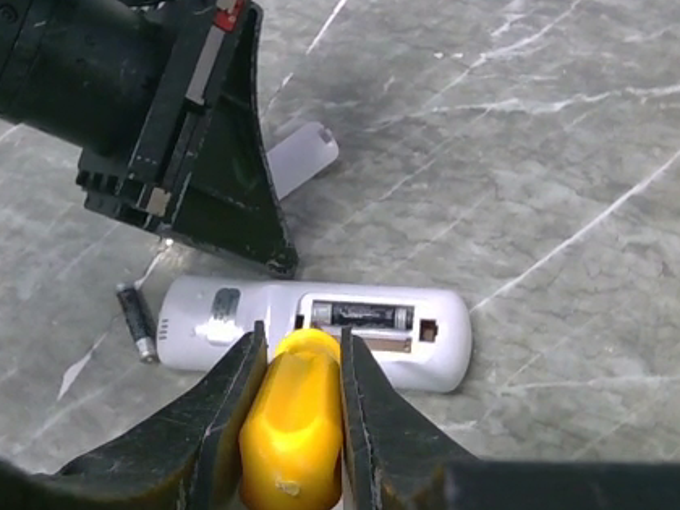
**For the spot at <420, 310> and the spot at <175, 80>, whose distance to the camera is larger?**
Between the spot at <175, 80> and the spot at <420, 310>, the one that lies farther from the camera is the spot at <420, 310>.

**Give me the depth of the spot at <446, 407>.**
From the lens, the spot at <446, 407> is about 27.9cm away.

**how far away is the spot at <418, 224> from the camera in this shot**
From the lens, the spot at <418, 224> is about 31.5cm away.

**Determine whether the spot at <201, 366> is positioned at a distance of less than 60cm from the camera. Write 1 for yes and 0 for no.**
1

**how far is it the spot at <418, 224> to the spot at <480, 255>**
The spot at <418, 224> and the spot at <480, 255> sit about 3.4cm from each other.

**Need depth of the spot at <480, 255> from the camera.**
From the viewpoint of this photo, the spot at <480, 255> is 30.4cm away.

**How far from the camera would you say the spot at <426, 15> is?**
Along the camera's viewing axis, the spot at <426, 15> is 36.5cm out.

**I want to know how far the spot at <201, 366> is from the spot at <175, 80>.**
Going straight from the spot at <201, 366> to the spot at <175, 80> covers 13.2cm.

